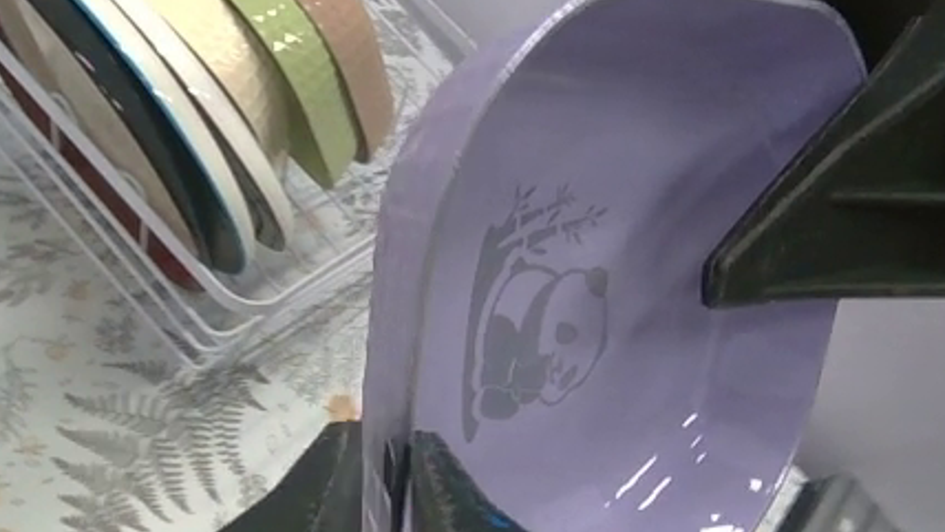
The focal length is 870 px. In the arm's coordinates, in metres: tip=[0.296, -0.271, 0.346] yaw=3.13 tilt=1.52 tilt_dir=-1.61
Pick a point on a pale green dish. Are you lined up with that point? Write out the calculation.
Pale green dish: at (323, 122)
Spot straight below the gripper: (383, 445)
Offset right in the image ≈ 0.045 m (measured parallel to the ground, though from here the point appears left of the landing spot)
Offset up in the image ≈ 0.283 m
Image right, in the arm's axes = (cos(yaw), sin(yaw)) = (cos(3.13), sin(3.13)) = (-1.000, 0.012)
Image up, in the arm's axes = (-sin(yaw), cos(yaw)) = (-0.012, -1.000)
Move = offset right · image right + offset up · image up = 0.045 · (-1.000, 0.012) + 0.283 · (-0.012, -1.000) = (-0.048, -0.282) m
Goal = tip + move = (0.296, -0.271) + (-0.048, -0.282) = (0.248, -0.553) m
Distance to move = √((-0.048)² + (-0.282)²) = 0.286 m
Lined up (within 0.02 m)? 0.286 ≥ 0.02, so no
